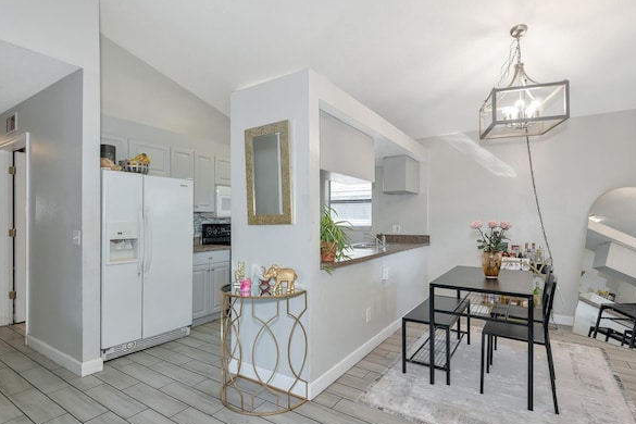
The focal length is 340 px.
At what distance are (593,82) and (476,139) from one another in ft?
4.49

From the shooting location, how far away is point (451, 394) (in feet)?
7.91

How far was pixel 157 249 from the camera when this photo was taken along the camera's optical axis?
134 inches

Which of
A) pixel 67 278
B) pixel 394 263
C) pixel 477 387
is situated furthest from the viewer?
pixel 394 263

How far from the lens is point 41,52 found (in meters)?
2.66

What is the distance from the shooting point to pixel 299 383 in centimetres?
241

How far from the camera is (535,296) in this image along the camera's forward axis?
3.93 m

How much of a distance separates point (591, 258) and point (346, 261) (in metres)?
3.03

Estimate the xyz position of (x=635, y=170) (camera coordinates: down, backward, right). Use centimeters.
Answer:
(-46, -361, 349)

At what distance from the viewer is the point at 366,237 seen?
5615 mm

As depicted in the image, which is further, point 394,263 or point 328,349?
point 394,263

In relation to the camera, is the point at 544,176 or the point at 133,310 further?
the point at 544,176

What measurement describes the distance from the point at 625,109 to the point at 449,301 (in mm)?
3013

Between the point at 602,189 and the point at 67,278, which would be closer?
the point at 67,278

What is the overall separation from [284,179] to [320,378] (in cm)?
147

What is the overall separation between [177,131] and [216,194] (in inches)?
38.2

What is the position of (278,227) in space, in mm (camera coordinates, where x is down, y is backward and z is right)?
(118, -2541, -291)

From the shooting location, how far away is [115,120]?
3879mm

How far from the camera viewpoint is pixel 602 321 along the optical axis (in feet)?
11.4

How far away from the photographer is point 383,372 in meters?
2.76

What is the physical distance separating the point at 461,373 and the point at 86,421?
2.68m

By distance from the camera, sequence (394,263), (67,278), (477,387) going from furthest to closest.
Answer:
(394,263), (67,278), (477,387)

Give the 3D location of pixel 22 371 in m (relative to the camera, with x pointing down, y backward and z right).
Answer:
(1.32, -2.88, -2.45)
